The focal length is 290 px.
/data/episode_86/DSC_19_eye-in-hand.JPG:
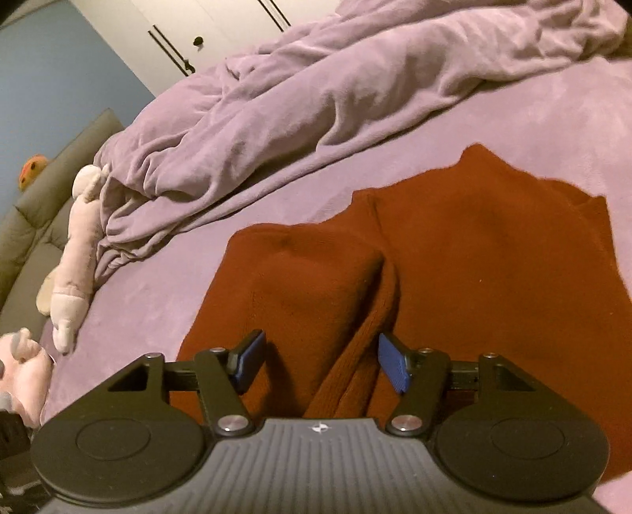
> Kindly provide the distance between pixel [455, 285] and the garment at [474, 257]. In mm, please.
20 mm
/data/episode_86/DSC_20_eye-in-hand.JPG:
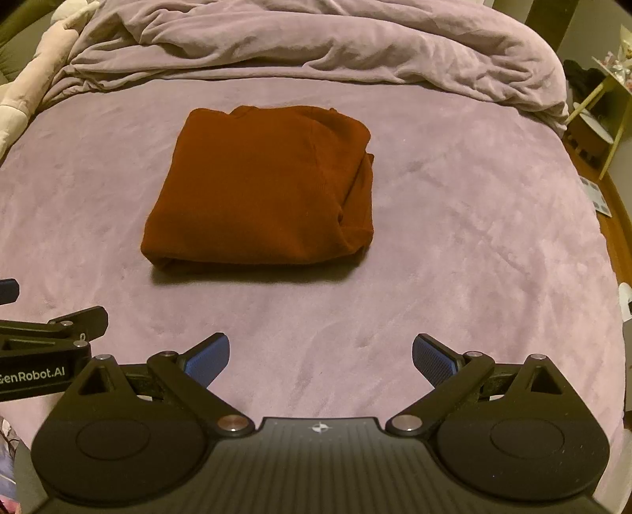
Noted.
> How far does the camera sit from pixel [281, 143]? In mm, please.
329 mm
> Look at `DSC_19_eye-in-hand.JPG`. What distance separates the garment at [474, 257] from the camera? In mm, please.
144 mm
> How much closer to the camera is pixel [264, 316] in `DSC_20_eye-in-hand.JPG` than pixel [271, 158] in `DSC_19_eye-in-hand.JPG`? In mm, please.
128 mm
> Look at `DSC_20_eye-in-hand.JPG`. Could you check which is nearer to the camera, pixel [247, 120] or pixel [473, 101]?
pixel [247, 120]
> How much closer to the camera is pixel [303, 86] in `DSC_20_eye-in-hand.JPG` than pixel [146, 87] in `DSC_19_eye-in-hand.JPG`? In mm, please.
1327 mm
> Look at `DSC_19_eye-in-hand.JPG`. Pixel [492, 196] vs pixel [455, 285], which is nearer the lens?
pixel [455, 285]
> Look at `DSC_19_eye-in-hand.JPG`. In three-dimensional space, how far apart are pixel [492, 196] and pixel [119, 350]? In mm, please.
553 mm
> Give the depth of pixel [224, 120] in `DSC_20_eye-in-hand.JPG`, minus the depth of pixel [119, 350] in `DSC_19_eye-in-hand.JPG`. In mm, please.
-60 mm
